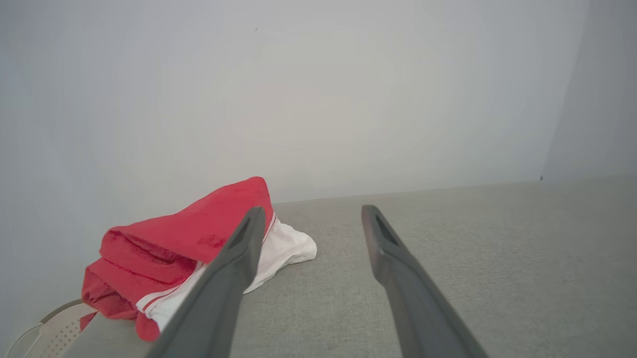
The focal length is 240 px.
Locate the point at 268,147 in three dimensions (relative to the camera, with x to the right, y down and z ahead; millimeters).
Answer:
(-120, -60, 609)

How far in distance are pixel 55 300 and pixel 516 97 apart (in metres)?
1.259

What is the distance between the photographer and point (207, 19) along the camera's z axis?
475mm

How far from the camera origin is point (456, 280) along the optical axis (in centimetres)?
24.9

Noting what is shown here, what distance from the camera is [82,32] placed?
46.4 cm

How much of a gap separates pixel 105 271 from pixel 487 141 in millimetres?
796

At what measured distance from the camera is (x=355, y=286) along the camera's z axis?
265 millimetres

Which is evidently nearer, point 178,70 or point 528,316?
point 528,316

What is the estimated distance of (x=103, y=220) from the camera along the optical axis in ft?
2.227

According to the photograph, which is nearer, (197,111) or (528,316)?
(528,316)

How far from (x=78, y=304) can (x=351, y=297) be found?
0.728 metres

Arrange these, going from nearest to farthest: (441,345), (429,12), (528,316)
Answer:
(441,345) < (528,316) < (429,12)

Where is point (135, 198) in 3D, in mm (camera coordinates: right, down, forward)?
(-495, 73, 652)

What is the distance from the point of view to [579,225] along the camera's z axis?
0.918 ft

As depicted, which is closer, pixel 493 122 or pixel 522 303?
pixel 522 303

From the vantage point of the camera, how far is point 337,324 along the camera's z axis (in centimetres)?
23.2

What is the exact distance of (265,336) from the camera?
232mm

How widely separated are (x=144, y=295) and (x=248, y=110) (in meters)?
0.429

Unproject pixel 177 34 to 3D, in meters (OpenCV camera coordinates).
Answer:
(-0.282, -0.280, 0.482)

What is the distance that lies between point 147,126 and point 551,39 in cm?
96.2

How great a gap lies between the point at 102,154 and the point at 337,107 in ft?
1.961

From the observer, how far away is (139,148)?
1.936 feet

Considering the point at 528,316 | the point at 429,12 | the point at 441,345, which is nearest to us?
the point at 441,345
